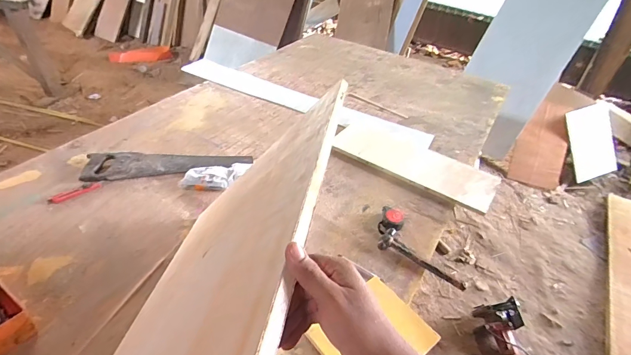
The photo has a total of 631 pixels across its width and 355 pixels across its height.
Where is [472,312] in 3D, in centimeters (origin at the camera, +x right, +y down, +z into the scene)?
(80.2, 68.9, 181.9)

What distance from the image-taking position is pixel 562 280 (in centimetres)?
212.5

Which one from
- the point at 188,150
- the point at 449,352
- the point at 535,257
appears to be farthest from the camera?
the point at 535,257

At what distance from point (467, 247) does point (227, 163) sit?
1691 millimetres

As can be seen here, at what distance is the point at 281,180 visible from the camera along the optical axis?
536 mm

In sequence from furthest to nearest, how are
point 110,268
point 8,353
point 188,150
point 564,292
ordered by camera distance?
point 564,292, point 188,150, point 110,268, point 8,353

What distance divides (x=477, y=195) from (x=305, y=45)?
58.32 inches

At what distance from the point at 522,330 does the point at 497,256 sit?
0.526 meters

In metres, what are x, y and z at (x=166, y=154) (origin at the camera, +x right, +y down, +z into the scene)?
(-0.528, -0.081, 1.250)

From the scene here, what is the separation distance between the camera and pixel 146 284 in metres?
0.851

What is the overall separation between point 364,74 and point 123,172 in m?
1.351

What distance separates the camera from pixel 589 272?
2.201 meters

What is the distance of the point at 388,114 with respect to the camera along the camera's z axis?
1.663 meters

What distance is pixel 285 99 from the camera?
68.06 inches

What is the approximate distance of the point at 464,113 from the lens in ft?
5.572

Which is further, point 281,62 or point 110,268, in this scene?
point 281,62

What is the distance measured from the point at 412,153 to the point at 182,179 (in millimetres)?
850

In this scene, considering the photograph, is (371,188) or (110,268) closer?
(110,268)

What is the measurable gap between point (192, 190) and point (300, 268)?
0.866m

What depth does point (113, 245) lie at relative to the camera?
92.8 centimetres

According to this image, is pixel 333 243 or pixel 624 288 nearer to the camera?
pixel 333 243

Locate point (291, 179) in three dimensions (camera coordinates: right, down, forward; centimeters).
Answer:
(-3.5, 0.3, 49.9)

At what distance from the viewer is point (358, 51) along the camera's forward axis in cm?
228.9
